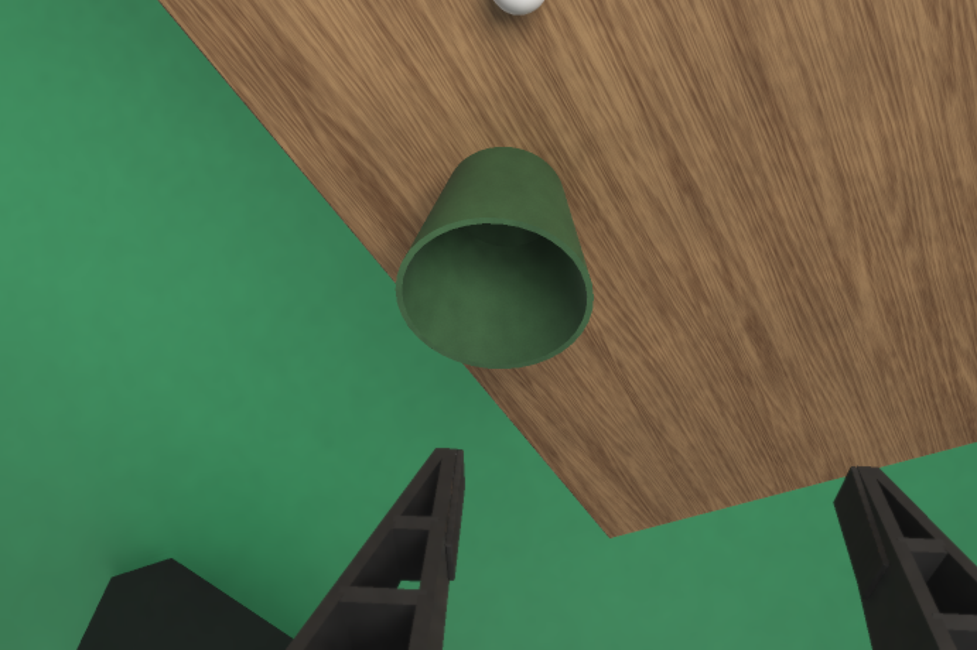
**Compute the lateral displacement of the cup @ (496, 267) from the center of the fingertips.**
Left by 4.7 cm

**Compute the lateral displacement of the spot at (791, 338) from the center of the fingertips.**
Right by 13.0 cm

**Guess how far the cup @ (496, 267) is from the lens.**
42.5 cm

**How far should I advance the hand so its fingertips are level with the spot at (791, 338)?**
26.5 cm

